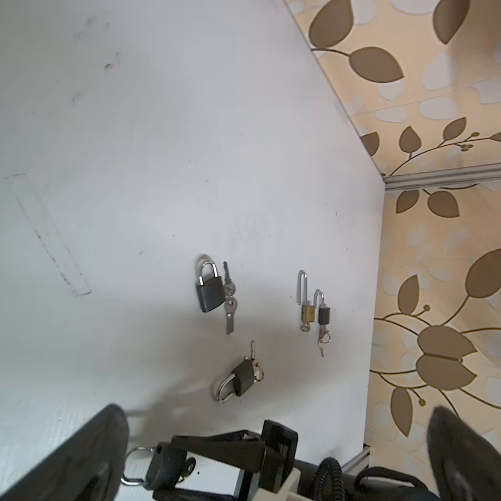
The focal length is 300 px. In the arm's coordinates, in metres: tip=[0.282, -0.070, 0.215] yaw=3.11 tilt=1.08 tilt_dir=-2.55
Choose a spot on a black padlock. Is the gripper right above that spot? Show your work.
Black padlock: pixel (211, 289)
Spot straight below the gripper: (23, 346)
Error right in the picture: about 0.156 m
Error up in the picture: about 0.030 m
Picture right, in the arm's axes = (cos(yaw), sin(yaw)) = (cos(3.11), sin(3.11)) = (-1.000, 0.032)
Picture up, in the arm's axes = (-sin(yaw), cos(yaw)) = (-0.032, -1.000)
Move = error right * picture right + error up * picture up = 0.156 * (-1.000, 0.032) + 0.030 * (-0.032, -1.000) = (-0.157, -0.025) m
New position = tip + move = (0.282, -0.070) + (-0.157, -0.025) = (0.125, -0.095) m
Length of the move = sqrt((-0.157)^2 + (-0.025)^2) = 0.159 m
Lined up (within 0.02 m)? 0.159 >= 0.02, so no
